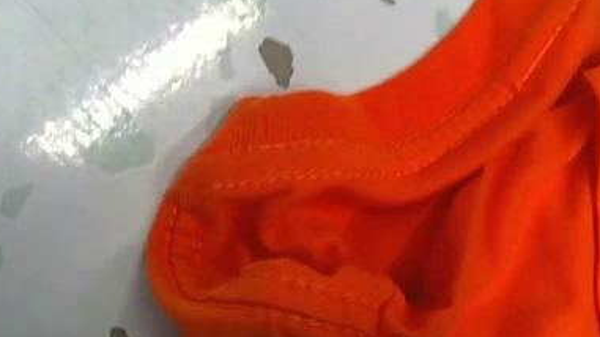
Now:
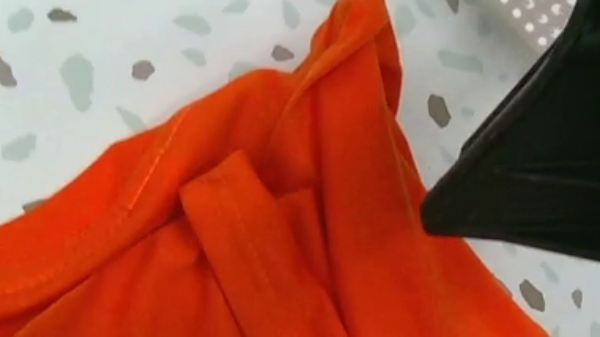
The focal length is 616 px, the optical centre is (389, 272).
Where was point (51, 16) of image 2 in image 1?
out of view
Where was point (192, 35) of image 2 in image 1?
out of view
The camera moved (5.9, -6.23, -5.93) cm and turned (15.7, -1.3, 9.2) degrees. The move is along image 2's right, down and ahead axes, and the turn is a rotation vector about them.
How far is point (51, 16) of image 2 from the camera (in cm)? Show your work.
Match in image 1: out of view, so can't triangulate
Depth ≈ 24.1 cm
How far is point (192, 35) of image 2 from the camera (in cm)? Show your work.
Match in image 1: out of view, so can't triangulate
Depth ≈ 27.0 cm
